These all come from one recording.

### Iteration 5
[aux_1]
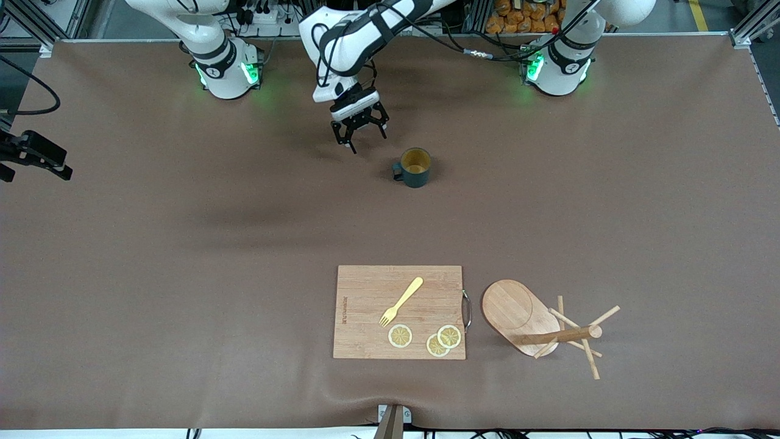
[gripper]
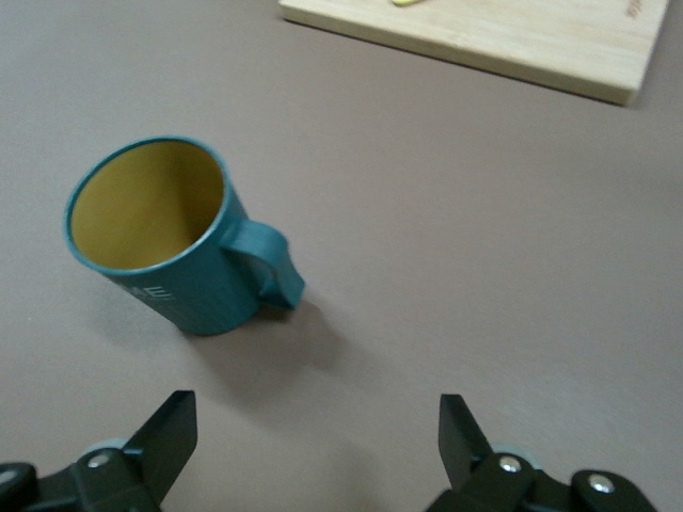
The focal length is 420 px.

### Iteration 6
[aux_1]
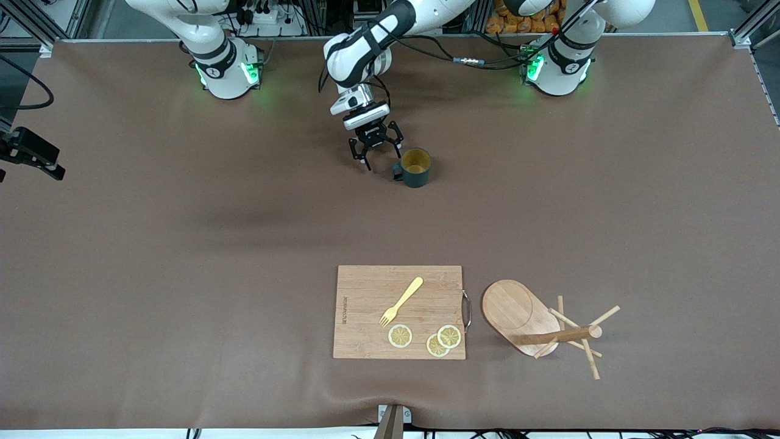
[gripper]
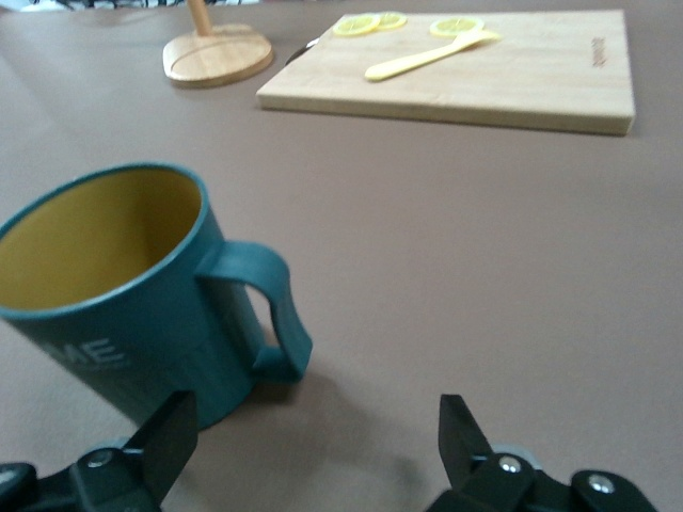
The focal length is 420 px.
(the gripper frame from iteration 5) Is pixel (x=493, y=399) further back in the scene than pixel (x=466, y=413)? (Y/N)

Y

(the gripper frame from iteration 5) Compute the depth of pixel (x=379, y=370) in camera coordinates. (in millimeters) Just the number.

244

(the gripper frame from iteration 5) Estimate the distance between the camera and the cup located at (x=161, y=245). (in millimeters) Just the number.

262

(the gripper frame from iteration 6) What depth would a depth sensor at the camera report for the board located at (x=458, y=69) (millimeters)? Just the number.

389

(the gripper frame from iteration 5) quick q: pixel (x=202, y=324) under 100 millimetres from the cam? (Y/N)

N

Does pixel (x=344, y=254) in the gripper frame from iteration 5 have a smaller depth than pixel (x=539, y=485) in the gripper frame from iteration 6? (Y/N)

N

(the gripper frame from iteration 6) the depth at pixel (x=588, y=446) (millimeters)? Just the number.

165

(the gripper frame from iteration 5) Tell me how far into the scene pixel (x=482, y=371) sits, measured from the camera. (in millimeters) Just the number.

238

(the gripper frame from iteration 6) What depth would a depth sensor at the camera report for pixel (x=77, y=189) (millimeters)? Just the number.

172

